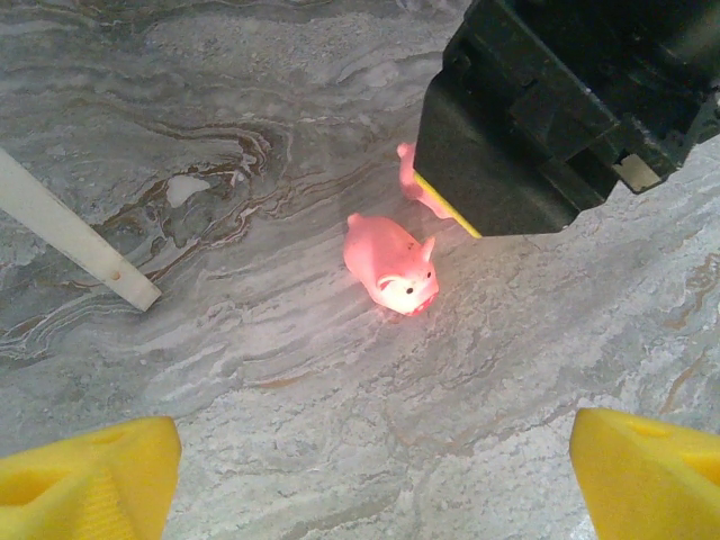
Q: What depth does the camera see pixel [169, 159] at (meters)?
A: 0.234
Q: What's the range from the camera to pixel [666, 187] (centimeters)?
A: 23.6
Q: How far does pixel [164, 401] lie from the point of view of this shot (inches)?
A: 7.2
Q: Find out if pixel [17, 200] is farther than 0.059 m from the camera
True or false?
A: True
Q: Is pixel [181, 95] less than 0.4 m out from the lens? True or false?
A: True
